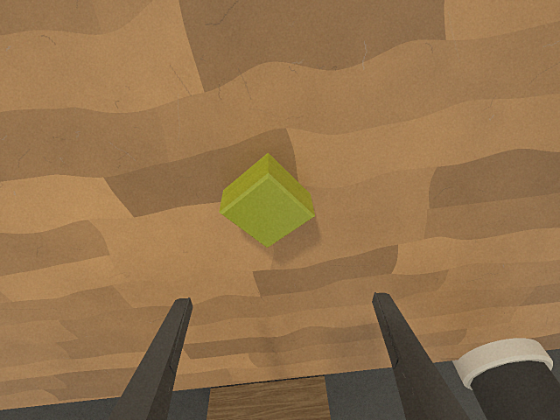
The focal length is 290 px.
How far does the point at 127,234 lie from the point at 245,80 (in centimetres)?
12.8

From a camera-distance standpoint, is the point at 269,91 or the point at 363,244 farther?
the point at 363,244

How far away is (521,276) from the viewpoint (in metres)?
0.240

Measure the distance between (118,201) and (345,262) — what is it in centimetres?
15.9

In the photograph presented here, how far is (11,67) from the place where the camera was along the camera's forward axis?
130mm

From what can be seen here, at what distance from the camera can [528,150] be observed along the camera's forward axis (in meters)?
0.167

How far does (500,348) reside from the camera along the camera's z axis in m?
0.301

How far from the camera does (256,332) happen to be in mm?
277

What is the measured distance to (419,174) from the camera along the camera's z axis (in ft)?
0.570

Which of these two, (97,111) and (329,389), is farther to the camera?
(329,389)

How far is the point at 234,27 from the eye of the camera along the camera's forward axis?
12.4 centimetres

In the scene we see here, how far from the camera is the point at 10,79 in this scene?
133mm

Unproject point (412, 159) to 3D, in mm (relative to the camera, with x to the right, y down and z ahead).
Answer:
(75, -29, 167)

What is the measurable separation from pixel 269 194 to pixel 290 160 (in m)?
0.027

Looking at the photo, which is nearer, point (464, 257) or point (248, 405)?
point (464, 257)

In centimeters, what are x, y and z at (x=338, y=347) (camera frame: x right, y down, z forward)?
(6.0, 14.2, 30.2)

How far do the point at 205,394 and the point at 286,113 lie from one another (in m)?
2.407

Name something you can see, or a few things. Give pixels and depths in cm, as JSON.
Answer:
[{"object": "block", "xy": [267, 202], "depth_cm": 15.2}]
